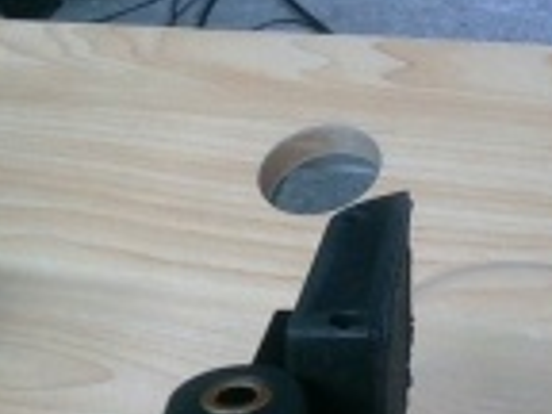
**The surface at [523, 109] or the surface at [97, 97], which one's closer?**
surface at [523, 109]

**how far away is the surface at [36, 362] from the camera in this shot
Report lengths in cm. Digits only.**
30.8

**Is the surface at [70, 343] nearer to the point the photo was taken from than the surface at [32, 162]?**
yes

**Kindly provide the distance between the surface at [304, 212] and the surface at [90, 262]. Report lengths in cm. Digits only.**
8.4

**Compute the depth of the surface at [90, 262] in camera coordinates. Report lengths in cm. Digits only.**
33.4

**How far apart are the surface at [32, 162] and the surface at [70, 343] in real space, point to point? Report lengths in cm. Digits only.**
10.5

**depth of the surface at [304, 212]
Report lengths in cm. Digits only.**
34.3

